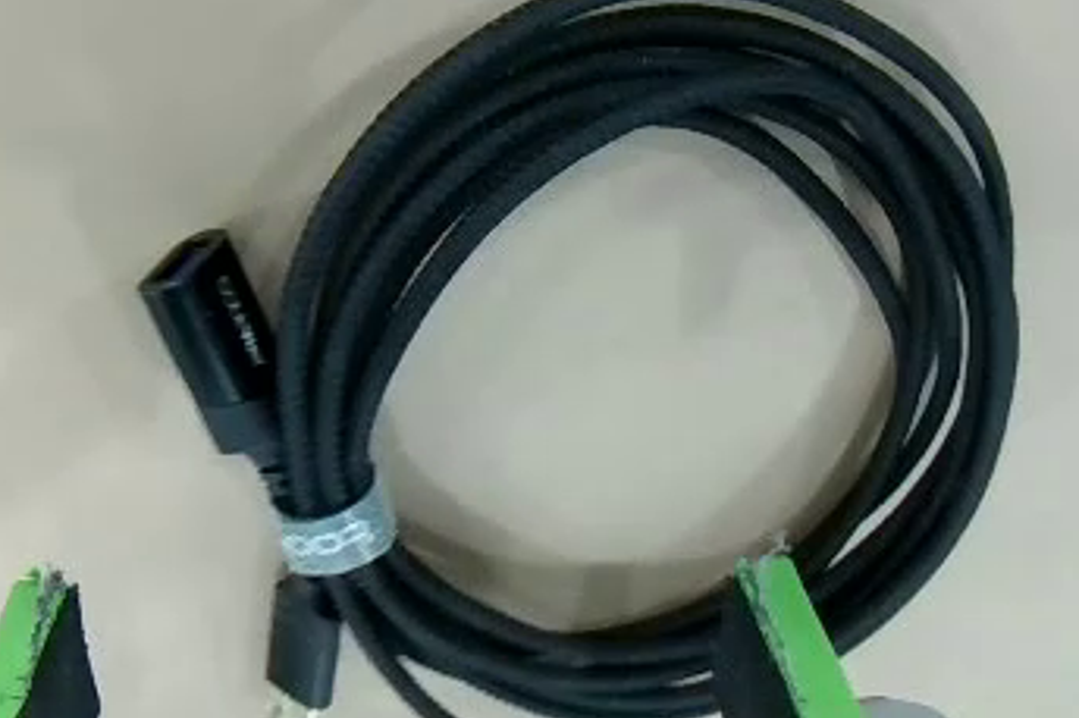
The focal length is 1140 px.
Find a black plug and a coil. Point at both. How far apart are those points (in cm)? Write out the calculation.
Black plug: at (214, 337), depth ≈ 16.0 cm
Coil: at (964, 258), depth ≈ 17.5 cm
Difference in the image plane ≈ 12.1 cm
Depth difference = 17.5 − 16.0 = 1.5 cm
Distance = √(difference in the image plane² + depth difference²) = √(12.1² + 1.5²) = 12.2 cm
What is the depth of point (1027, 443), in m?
0.213
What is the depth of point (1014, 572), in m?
0.229
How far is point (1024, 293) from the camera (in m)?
0.196
